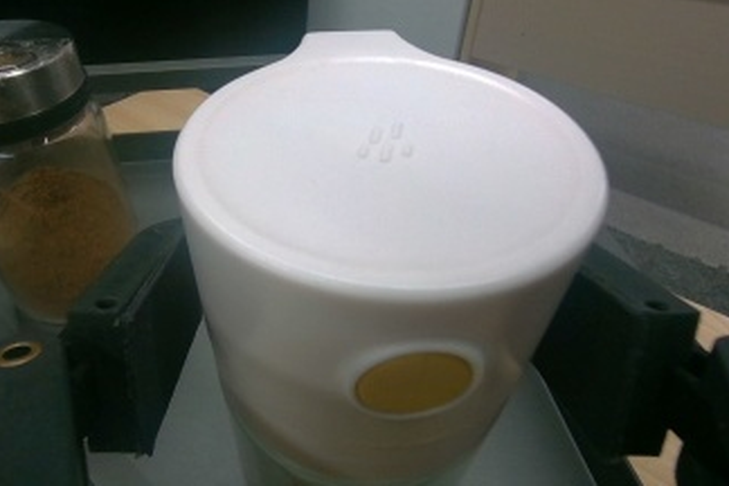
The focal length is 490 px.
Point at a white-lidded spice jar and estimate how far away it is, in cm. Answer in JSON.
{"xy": [390, 250], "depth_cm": 4.6}
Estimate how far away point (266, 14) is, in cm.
140.4
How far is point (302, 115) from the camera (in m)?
0.06
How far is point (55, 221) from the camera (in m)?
0.17
